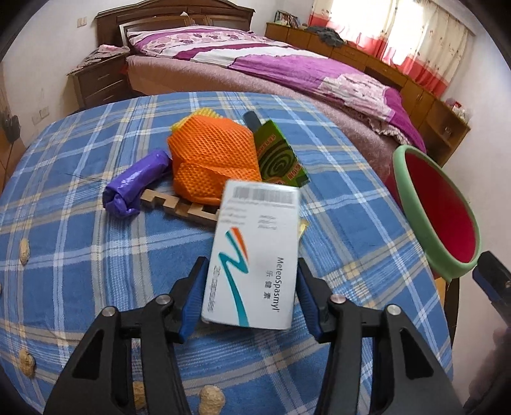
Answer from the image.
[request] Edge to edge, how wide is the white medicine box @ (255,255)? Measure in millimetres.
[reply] roughly 48 millimetres
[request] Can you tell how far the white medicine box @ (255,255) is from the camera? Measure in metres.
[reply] 0.106 metres.
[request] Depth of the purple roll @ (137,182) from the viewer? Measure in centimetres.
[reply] 13.3 centimetres from the camera.
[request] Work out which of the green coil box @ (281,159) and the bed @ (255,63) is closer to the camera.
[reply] the green coil box
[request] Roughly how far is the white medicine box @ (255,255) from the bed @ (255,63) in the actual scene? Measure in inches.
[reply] Straight line: 35.5 inches.
